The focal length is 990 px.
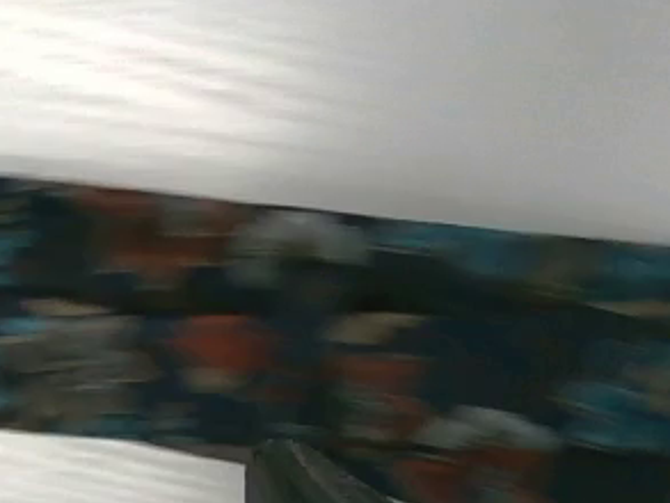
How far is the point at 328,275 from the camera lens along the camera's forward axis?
0.758 ft

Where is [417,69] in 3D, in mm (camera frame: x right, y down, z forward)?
(16, -40, 235)

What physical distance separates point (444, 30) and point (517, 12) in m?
0.01

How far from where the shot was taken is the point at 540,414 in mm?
235

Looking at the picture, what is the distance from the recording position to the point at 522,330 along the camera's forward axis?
23.4 centimetres

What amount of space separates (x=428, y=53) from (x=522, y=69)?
20mm

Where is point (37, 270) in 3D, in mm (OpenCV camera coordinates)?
(-70, 4, 228)

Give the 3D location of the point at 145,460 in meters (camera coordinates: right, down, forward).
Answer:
(-0.046, 0.051, 0.238)

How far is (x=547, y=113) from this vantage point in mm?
237

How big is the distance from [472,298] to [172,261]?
0.07m

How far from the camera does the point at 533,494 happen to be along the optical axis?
9.38 inches

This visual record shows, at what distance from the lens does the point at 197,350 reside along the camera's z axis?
8.60 inches

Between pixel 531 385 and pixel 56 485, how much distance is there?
11.4cm

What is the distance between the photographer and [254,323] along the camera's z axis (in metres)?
0.23

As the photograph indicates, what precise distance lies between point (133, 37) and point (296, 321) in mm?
76

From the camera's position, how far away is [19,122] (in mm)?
230

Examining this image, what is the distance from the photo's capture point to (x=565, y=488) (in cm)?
23.9

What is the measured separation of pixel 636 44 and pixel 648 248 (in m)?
0.04
